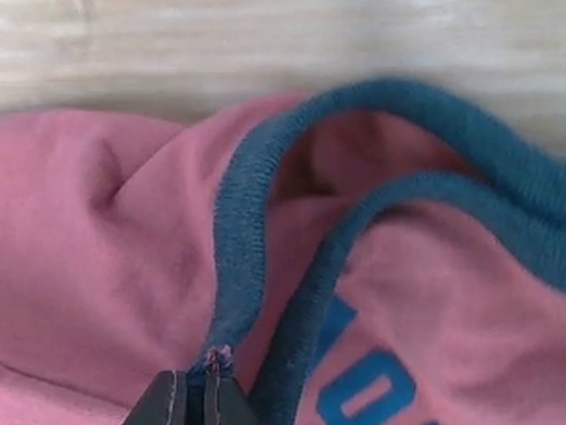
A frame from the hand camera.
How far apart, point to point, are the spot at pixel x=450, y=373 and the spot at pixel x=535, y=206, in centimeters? Best guess: 4.8 cm.
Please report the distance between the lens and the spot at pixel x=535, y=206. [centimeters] About 18.3 cm from the camera.
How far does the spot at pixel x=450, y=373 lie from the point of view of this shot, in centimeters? Depth: 19.5 cm.
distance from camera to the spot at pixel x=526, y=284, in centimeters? Maybe 18.7 cm.
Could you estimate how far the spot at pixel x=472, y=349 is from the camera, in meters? Approximately 0.193 m.
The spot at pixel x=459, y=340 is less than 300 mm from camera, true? yes
